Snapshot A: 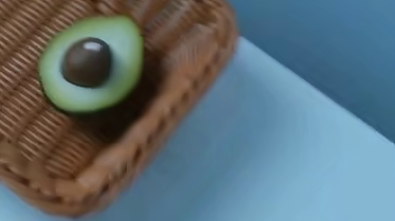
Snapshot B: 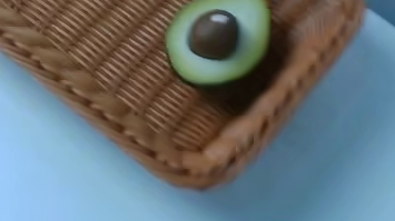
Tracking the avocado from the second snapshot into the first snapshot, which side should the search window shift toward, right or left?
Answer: left
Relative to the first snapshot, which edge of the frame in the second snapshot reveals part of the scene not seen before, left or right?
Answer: left
